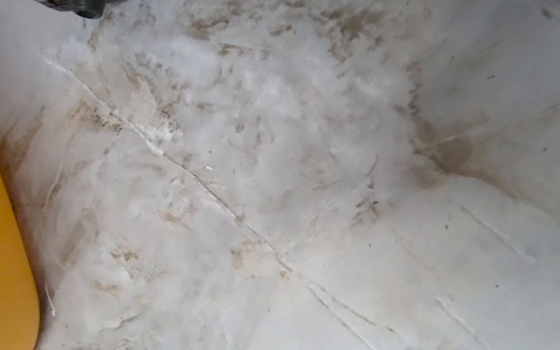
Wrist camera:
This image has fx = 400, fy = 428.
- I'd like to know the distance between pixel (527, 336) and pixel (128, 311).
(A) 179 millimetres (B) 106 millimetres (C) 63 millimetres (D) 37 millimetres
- (A) 179 millimetres
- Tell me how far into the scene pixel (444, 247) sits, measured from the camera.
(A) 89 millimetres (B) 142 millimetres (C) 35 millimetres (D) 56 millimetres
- (B) 142 millimetres
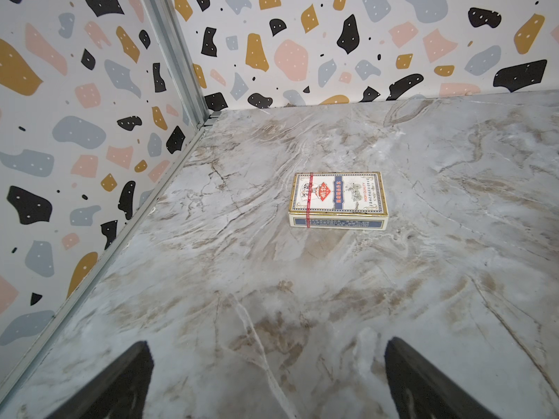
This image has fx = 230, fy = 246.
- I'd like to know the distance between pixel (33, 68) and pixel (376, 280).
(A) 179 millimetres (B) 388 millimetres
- (B) 388 millimetres
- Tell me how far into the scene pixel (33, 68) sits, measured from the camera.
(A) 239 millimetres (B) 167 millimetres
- (A) 239 millimetres
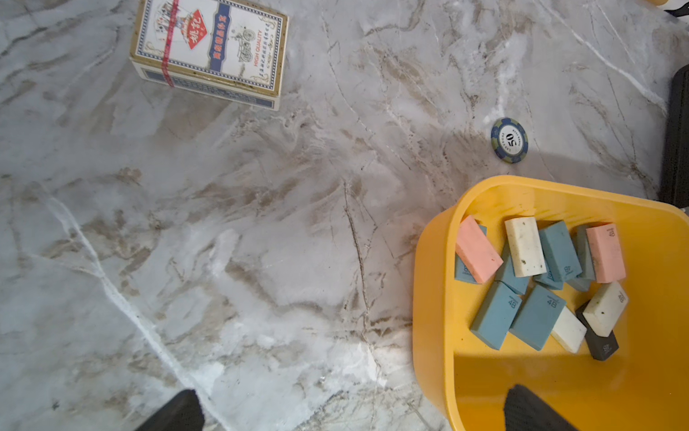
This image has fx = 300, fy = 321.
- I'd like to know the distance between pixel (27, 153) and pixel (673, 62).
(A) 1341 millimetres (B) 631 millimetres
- (B) 631 millimetres
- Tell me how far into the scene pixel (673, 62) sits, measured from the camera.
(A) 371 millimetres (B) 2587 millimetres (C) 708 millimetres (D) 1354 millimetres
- (A) 371 millimetres
